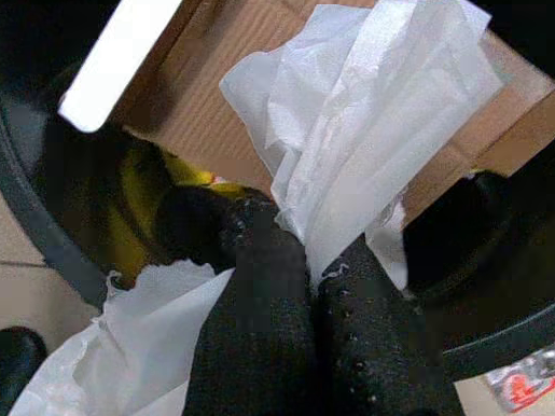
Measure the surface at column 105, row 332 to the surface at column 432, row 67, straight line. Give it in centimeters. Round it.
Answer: 9 centimetres
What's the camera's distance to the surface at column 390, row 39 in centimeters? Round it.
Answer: 8 centimetres
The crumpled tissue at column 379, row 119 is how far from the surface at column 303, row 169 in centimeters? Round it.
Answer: 2 centimetres
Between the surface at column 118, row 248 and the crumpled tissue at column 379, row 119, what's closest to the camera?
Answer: the crumpled tissue at column 379, row 119
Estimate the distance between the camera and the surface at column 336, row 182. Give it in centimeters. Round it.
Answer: 8 centimetres
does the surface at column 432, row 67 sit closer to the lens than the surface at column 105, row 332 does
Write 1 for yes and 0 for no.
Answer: 1
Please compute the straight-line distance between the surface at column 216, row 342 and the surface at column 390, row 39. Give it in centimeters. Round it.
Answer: 6 centimetres
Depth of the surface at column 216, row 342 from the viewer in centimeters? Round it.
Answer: 6 centimetres
